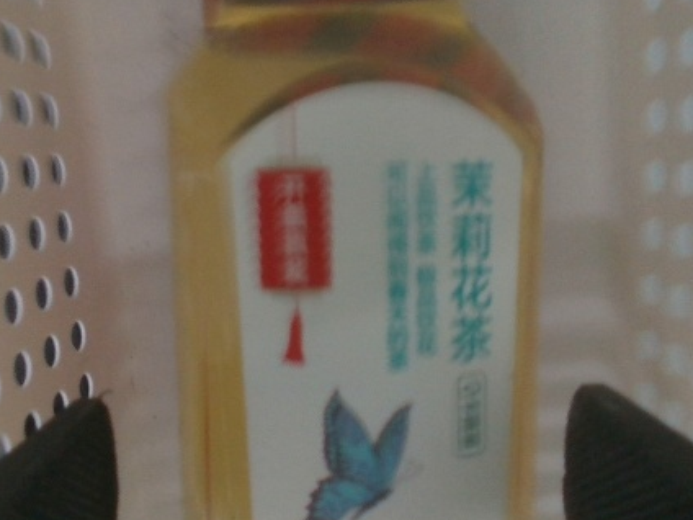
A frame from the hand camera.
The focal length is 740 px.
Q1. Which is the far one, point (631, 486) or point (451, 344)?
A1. That would be point (451, 344).

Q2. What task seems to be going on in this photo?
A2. The gripper seems to be either picking a bottle up from a container or placing it there.

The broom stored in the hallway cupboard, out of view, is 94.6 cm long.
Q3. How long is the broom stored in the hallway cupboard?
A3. The broom is 94.6 cm long.

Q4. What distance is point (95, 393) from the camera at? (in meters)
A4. Approximately 0.193 m.

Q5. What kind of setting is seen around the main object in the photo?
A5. It is inside a light-coloured plastic basket or bin with rows of holes in its sides.

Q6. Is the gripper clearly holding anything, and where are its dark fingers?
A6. It isn't clearly holding anything; its dark fingers are open at the lower left and lower right, on either side of the bottle.

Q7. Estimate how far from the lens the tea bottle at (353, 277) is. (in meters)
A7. 0.140 m or so.

